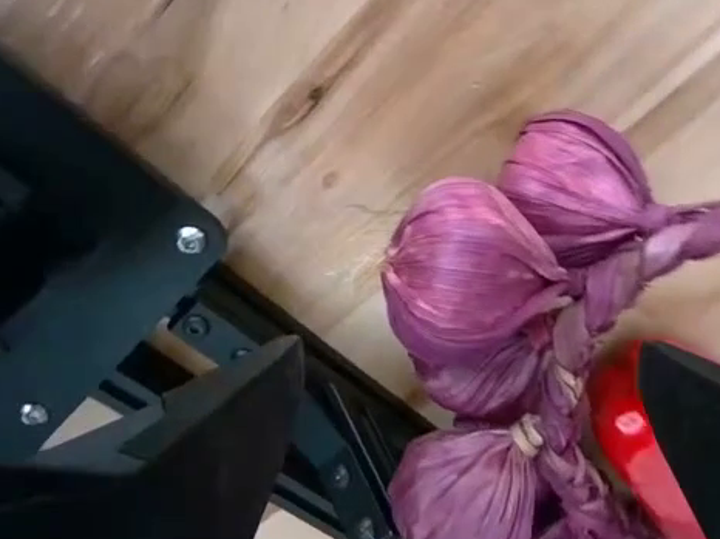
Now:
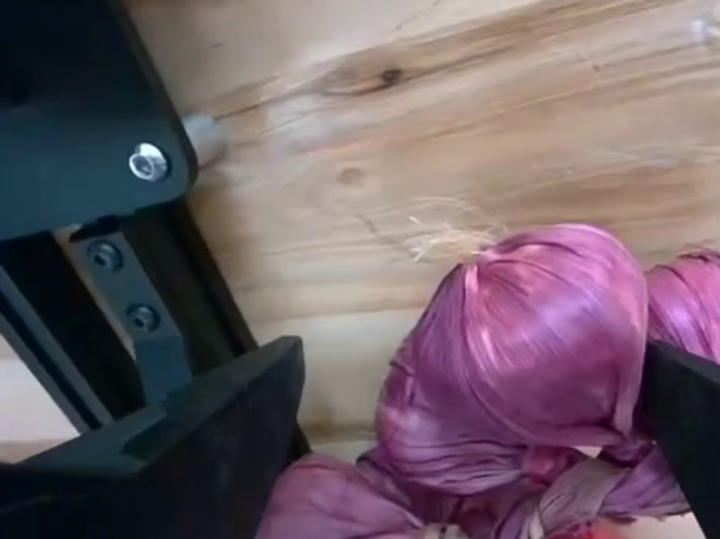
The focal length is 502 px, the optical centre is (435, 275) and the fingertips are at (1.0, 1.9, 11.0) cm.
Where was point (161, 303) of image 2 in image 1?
[251, 342]
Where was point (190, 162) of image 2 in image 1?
[219, 227]
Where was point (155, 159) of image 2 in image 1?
[194, 235]
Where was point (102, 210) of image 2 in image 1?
[176, 297]
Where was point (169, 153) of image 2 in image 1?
[202, 226]
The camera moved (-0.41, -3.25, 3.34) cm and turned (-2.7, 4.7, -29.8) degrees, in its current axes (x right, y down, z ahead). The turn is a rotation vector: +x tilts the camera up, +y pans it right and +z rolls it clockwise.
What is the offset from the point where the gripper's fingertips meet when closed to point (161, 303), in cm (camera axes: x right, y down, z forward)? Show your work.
Match in image 1: (251, 342)
Lens distortion: small
Corrected for the turn = (251, 342) rotated by (2.7, -4.7, 29.8) degrees = (201, 207)
Parallax in y = 207 − 303 = -96 px
Pixels from centre = 207 − 275 = -68 px
Depth = (focal length × move down − pixels from centre × move ahead) ÷ parallax = (502 × (-3.25) − (-68) × 3.34) ÷ (-96) = (-1631.5 − (-227.12)) ÷ (-96) = -1404.38 ÷ (-96) = 14.6 cm
Right of the camera = (x − centre x) × depth ÷ focal length = (161 − 435) × 14.6 ÷ 502 = -8.0 cm
Down from the camera = (y − centre y) × depth ÷ focal length = (303 − 275) × 14.6 ÷ 502 = 0.8 cm
Offset = (right, down, depth) − fingertips = (-8.0, 0.8, 14.6) − (1.0, 1.9, 11.0) = (-9.0, -1.1, 3.6) cm
Between the fingers? no
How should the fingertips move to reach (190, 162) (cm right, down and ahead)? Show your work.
Match in image 1: (219, 227)
Lens distortion: small
Corrected for the turn = (219, 227) rotated by (2.7, -4.7, 29.8) degrees = (230, 85)
Parallax in y = 85 − 162 = -77 px
Pixels from centre = 85 − 275 = -190 px
Depth = (focal length × move down − pixels from centre × move ahead) ÷ parallax = (502 × (-3.25) − (-190) × 3.34) ÷ (-77) = (-1631.5 − (-634.6)) ÷ (-77) = -996.9 ÷ (-77) = 12.9 cm
Right of the camera = (x − centre x) × depth ÷ focal length = (190 − 435) × 12.9 ÷ 502 = -6.3 cm
Down from the camera = (y − centre y) × depth ÷ focal length = (162 − 275) × 12.9 ÷ 502 = -2.9 cm
Offset = (right, down, depth) − fingertips = (-6.3, -2.9, 12.9) − (1.0, 1.9, 11.0) = (-7.3, -4.8, 1.9) cm
Between the fingers? no
